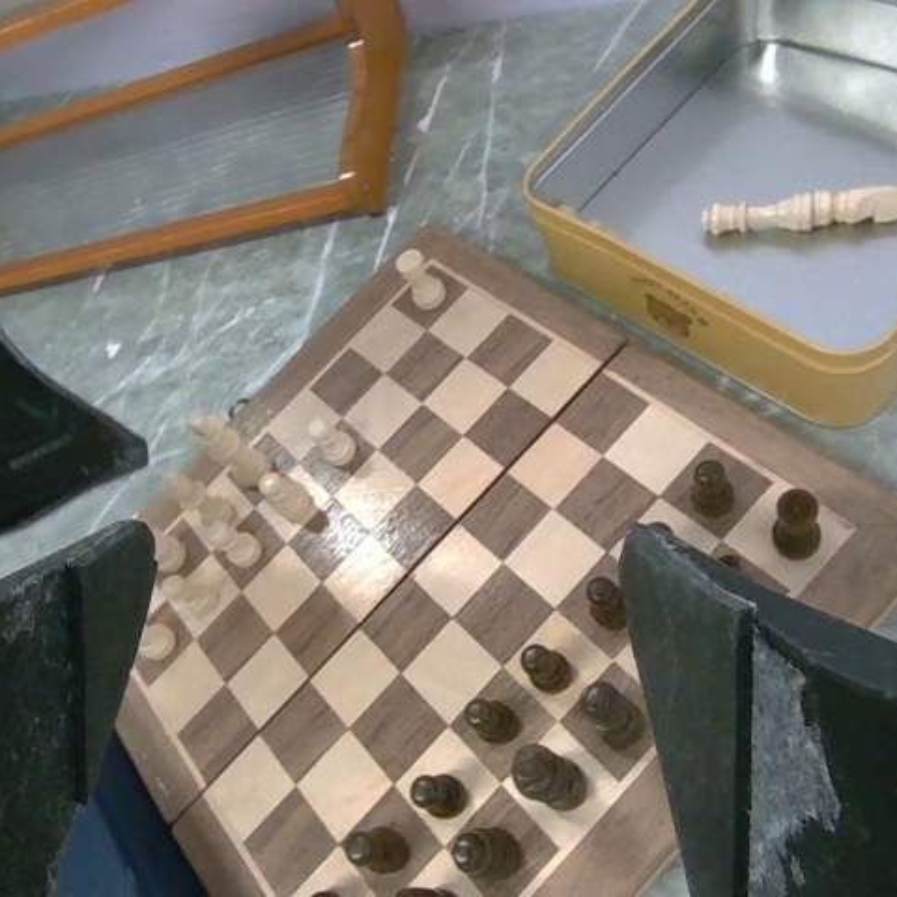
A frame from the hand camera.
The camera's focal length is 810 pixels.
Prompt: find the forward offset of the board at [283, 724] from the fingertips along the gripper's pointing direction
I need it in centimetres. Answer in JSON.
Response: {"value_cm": 4.7}

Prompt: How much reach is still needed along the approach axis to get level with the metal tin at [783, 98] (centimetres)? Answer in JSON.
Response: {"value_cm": 32.8}

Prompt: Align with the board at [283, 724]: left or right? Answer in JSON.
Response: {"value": "left"}

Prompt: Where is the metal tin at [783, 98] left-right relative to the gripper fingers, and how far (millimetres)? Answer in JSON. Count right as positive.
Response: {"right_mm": 196}

